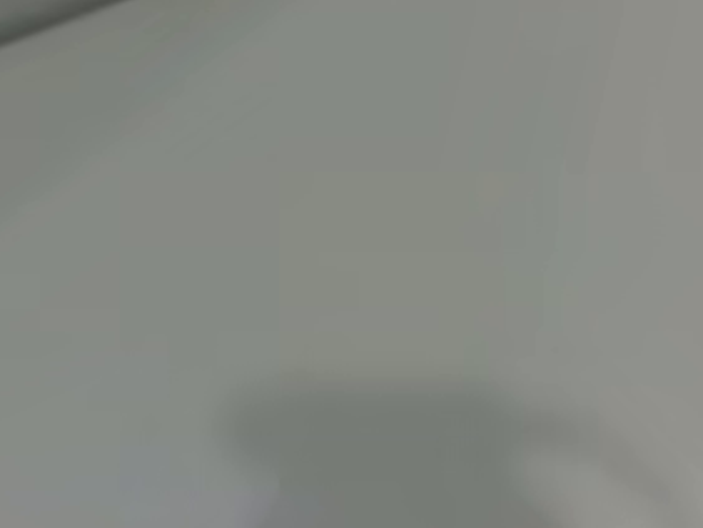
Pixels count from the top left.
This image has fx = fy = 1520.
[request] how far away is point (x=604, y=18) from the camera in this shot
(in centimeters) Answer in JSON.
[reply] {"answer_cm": 59.7}
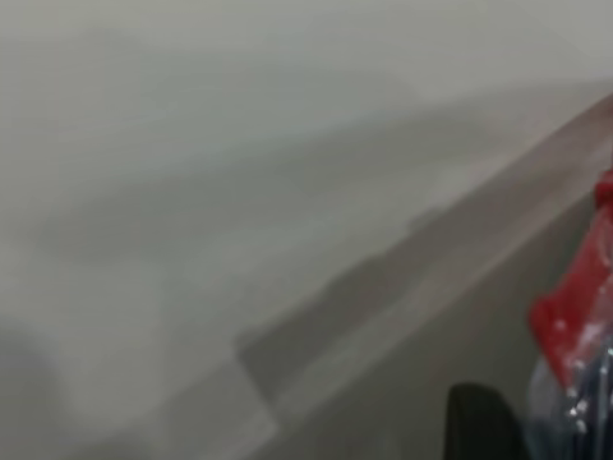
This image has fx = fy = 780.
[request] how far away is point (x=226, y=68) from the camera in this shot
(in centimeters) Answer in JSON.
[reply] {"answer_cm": 15.7}
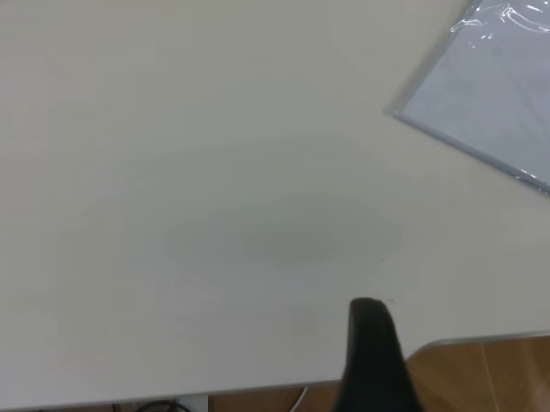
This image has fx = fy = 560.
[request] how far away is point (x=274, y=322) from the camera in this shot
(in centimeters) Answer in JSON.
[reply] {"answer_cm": 46.9}
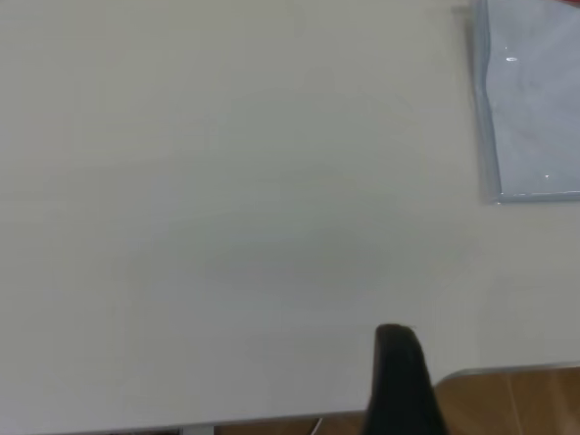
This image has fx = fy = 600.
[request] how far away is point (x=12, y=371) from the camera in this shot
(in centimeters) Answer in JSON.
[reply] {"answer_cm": 46.4}
